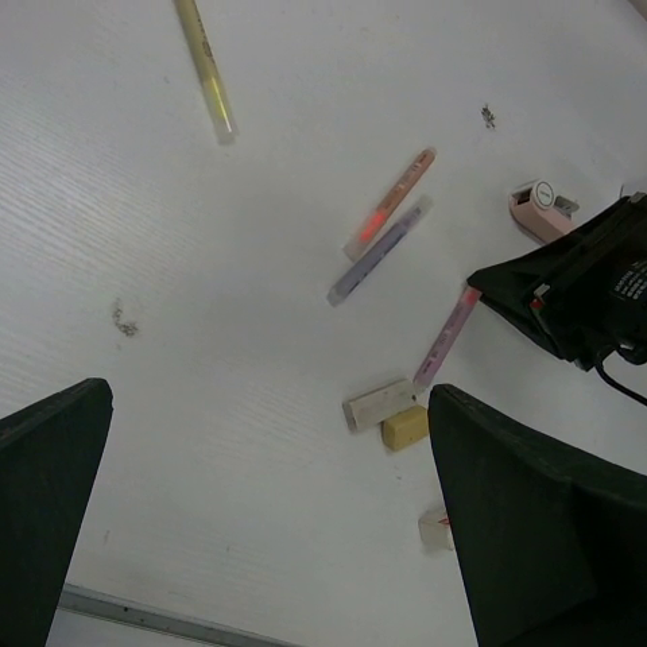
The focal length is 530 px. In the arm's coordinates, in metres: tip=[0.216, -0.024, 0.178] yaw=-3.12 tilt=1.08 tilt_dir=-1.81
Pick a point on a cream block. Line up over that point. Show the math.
Cream block: pixel (379, 402)
Going straight down, the gripper lands at: (143, 396)
Gap right in the picture ≈ 0.158 m
Gap up in the picture ≈ -0.001 m
Picture right, in the arm's axes = (cos(yaw), sin(yaw)) = (cos(-3.12), sin(-3.12)) = (-1.000, -0.022)
Picture up, in the arm's axes = (-sin(yaw), cos(yaw)) = (0.022, -1.000)
Move = gap right × picture right + gap up × picture up = 0.158 × (-1.000, -0.022) + (-0.001) × (0.022, -1.000) = (-0.158, -0.002) m
Target = tip + move = (0.216, -0.024) + (-0.158, -0.002) = (0.058, -0.026) m
Distance to move = √((-0.158)² + (-0.002)²) = 0.158 m
Lined up before the move (within 0.02 m)? 0.158 ≥ 0.02, so no
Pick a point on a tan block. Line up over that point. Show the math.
Tan block: pixel (406, 429)
Going straight down, the gripper lands at: (143, 396)
Gap right in the picture ≈ 0.176 m
Gap up in the picture ≈ -0.020 m
Picture right, in the arm's axes = (cos(yaw), sin(yaw)) = (cos(-3.12), sin(-3.12)) = (-1.000, -0.022)
Picture up, in the arm's axes = (-sin(yaw), cos(yaw)) = (0.022, -1.000)
Move = gap right × picture right + gap up × picture up = 0.176 × (-1.000, -0.022) + (-0.020) × (0.022, -1.000) = (-0.176, 0.016) m
Target = tip + move = (0.216, -0.024) + (-0.176, 0.016) = (0.040, -0.008) m
Distance to move = √((-0.176)² + 0.016²) = 0.177 m
Lined up before the move (within 0.02 m)? 0.177 ≥ 0.02, so no
